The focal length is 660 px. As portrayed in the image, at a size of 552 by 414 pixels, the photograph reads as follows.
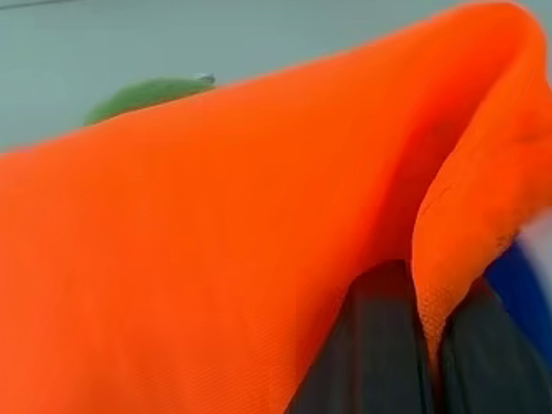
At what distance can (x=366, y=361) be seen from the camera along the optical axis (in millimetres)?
66

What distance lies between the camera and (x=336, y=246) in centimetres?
9.0

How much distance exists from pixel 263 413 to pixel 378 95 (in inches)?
2.01

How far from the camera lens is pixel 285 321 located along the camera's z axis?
87mm

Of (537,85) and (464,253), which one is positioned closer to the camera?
(464,253)

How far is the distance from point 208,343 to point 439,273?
0.04m

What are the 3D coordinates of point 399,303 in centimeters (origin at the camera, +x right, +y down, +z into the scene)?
(1.4, 1.1, 7.3)

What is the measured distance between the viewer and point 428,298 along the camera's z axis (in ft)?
0.24

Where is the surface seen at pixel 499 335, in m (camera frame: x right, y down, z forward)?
(0.024, 0.014, 0.067)

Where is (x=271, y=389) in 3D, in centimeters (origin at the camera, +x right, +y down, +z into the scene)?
(0.0, 2.4, 8.5)

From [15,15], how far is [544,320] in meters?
0.26

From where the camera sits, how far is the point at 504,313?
0.229ft

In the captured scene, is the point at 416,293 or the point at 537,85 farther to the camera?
the point at 537,85

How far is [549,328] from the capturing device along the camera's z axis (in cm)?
9.4

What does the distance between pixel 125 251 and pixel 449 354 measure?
0.06m

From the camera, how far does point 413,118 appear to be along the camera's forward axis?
0.10m

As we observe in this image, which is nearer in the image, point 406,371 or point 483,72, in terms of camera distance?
point 406,371

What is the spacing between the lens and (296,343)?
85 millimetres

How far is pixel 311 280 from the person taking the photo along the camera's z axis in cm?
8.9
